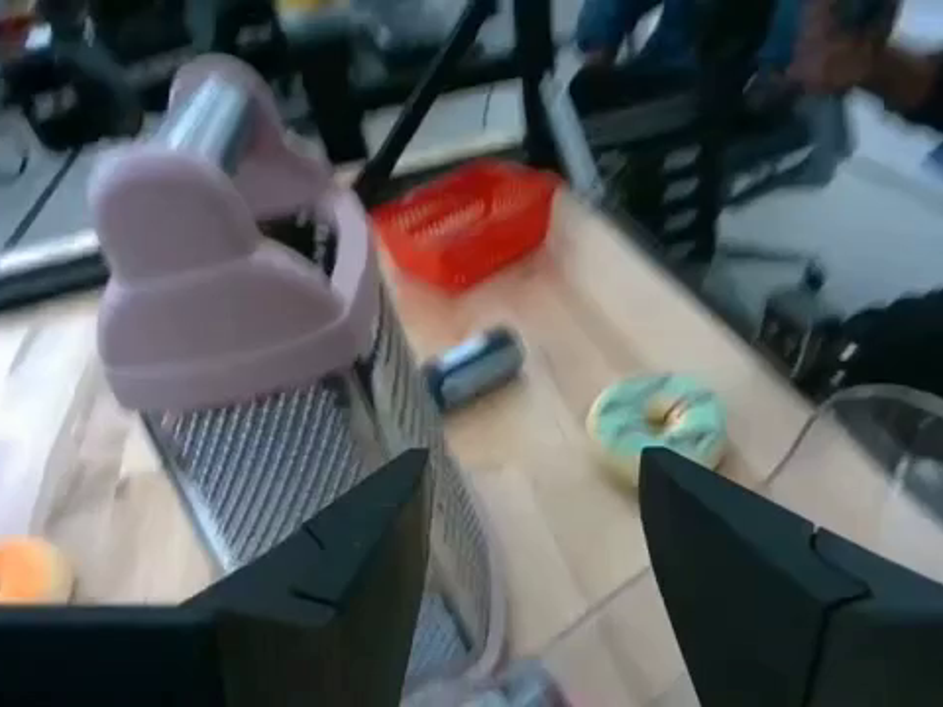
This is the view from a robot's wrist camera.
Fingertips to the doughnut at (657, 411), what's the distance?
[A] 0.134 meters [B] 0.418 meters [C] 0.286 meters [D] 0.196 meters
C
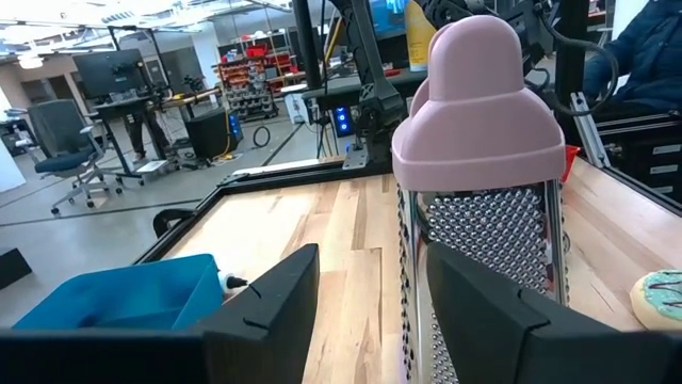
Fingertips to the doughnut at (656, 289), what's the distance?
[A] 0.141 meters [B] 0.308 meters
B
